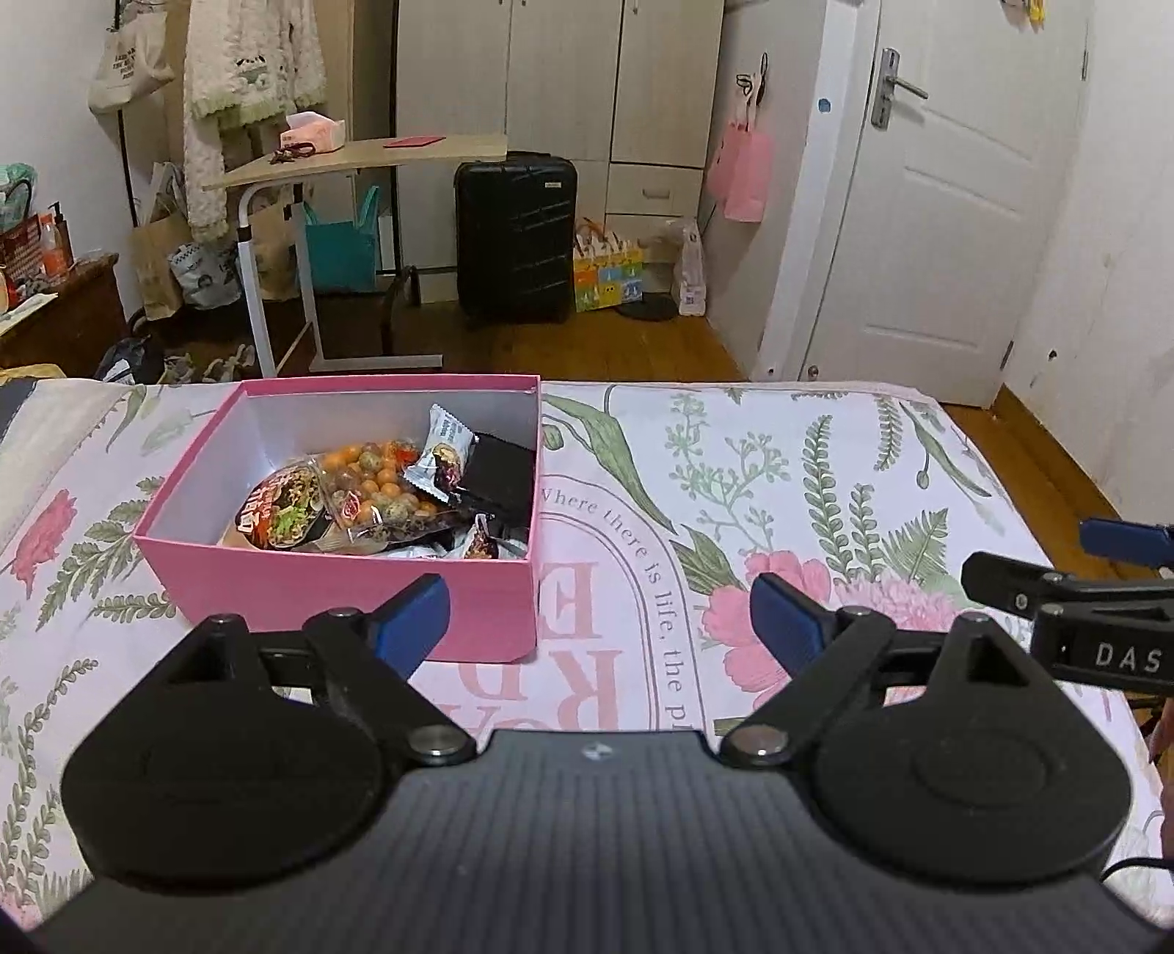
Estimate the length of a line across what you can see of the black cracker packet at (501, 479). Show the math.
Real span ≈ 5.5 cm
Endpoints: (465, 466), (534, 492)
Span in the image = √((534 − 465)² + (492 − 466)²) = 74 px
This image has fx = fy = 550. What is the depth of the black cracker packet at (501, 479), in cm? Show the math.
Distance = focal length × real span ÷ span in the image = 550 × 5.5 ÷ 74 = 40.9 cm
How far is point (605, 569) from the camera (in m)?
0.435
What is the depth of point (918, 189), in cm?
117.5
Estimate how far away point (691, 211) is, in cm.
182.4
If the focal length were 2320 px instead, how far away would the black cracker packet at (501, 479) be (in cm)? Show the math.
Distance = focal length × real span ÷ span in the image = 2320 × 5.5 ÷ 74 = 172.4 cm
